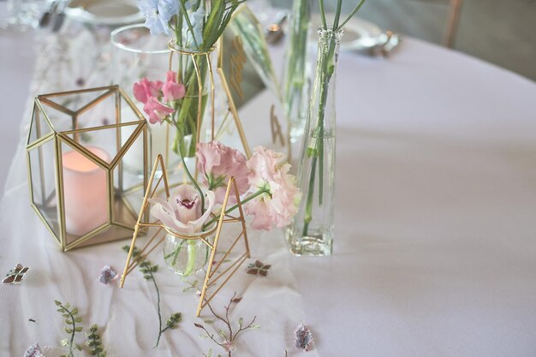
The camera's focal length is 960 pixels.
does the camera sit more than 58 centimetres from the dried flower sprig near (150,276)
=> Yes.
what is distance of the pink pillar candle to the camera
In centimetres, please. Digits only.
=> 90.0
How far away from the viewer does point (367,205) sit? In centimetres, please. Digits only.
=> 102.0
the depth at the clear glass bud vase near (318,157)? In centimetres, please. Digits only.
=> 89.2
